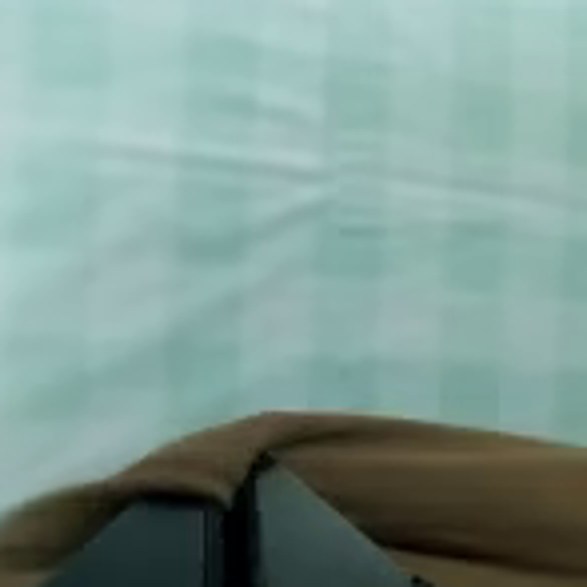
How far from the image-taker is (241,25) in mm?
485

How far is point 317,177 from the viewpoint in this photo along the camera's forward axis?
0.496m

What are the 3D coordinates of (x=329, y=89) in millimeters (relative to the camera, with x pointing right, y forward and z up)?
(18, 504, 106)

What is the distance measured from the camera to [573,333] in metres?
0.554

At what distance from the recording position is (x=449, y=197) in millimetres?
528

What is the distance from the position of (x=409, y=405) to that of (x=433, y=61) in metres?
0.187

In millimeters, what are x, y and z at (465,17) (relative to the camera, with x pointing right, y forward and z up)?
(94, 539, 151)

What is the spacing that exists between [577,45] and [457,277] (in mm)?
161

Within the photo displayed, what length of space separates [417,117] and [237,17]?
0.111 m

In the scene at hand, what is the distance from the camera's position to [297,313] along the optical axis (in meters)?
0.484

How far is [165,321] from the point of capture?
0.455 meters

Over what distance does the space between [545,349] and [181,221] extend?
221 millimetres

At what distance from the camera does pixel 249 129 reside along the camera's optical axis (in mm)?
483

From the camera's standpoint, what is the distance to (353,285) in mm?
498

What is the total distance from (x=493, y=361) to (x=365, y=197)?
0.115 m

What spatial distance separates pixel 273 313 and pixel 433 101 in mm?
151

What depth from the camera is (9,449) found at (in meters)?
0.417

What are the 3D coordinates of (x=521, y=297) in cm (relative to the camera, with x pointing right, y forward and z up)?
(12.6, 54.1, -0.2)
